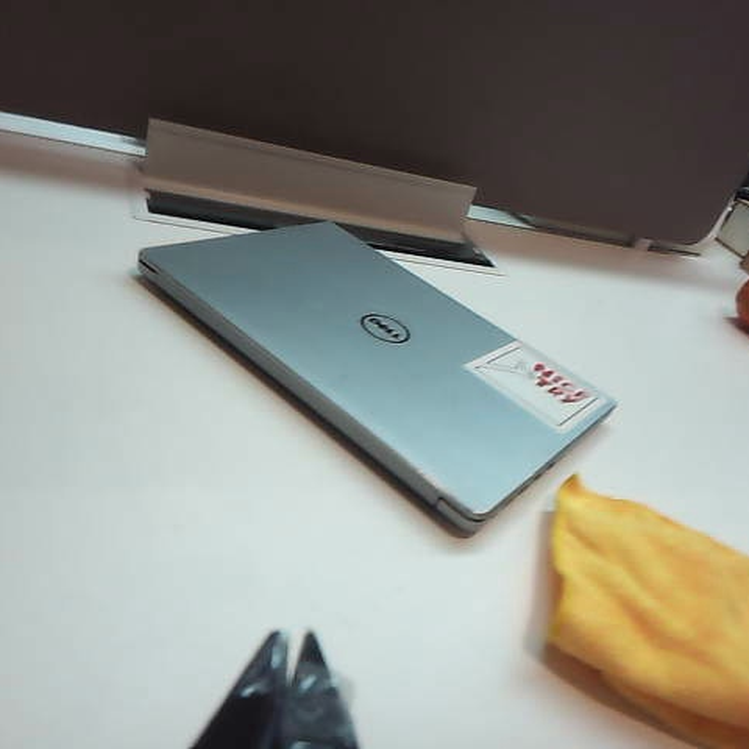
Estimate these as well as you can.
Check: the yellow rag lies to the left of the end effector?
no
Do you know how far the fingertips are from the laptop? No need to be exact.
approx 17 inches
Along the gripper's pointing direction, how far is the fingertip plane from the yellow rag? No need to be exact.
The yellow rag is 9 inches ahead.
